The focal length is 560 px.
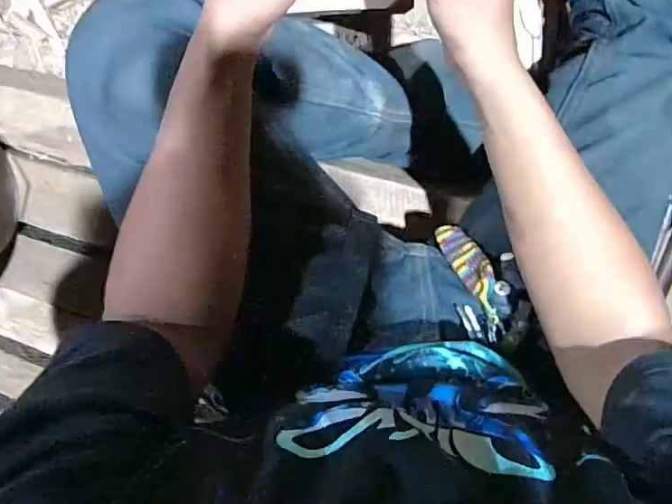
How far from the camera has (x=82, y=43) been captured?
0.385 meters

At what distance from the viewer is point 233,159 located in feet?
1.198

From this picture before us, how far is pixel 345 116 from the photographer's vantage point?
52.1 centimetres

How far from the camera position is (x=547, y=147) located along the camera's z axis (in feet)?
1.099

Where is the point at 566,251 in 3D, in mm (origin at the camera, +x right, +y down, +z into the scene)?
(153, 3, 347)

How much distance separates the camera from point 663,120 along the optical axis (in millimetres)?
460

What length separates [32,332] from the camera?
63.0 cm

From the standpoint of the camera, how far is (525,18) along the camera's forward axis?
0.548m

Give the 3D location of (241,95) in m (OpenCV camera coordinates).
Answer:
(-0.065, -0.105, 0.361)

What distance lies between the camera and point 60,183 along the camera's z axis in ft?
1.820

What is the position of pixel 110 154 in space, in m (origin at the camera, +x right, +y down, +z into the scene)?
(-0.179, -0.073, 0.409)

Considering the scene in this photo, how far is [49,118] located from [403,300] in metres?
0.421

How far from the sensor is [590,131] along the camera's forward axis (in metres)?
0.460
